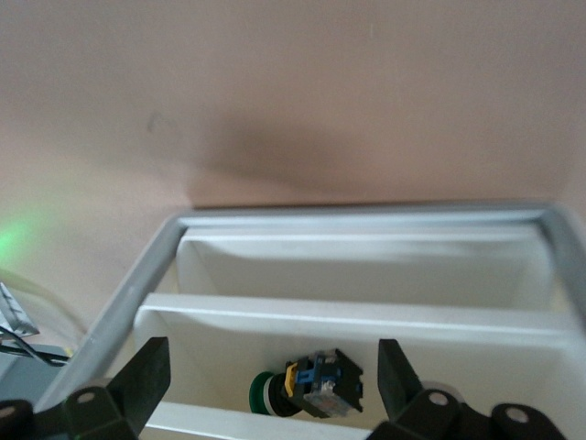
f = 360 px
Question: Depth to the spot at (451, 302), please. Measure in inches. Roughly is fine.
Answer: 11

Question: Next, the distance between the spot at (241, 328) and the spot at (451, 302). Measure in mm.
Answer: 166

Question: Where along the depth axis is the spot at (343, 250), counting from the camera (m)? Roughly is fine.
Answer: 0.26

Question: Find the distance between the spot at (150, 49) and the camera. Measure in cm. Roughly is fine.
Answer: 21

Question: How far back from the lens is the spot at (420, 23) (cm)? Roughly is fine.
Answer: 17

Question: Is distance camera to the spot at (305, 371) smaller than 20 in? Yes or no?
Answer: Yes

